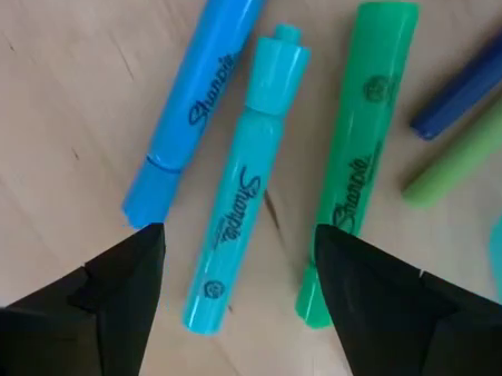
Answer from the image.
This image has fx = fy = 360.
Not the length, the width: how wide is the light-blue marker located at column 283, row 57 (centimeters)? Answer: 1.5
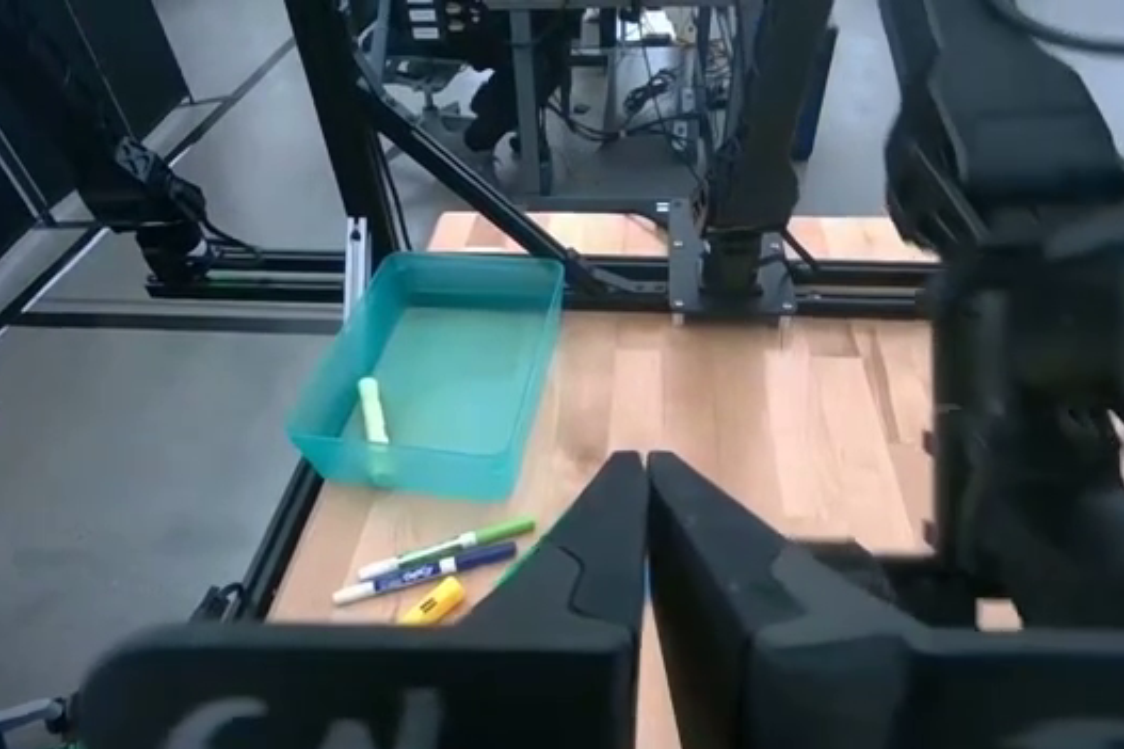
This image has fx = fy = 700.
Not the length, the width: how wide is the teal tray (centimeters)? Answer: 19.8
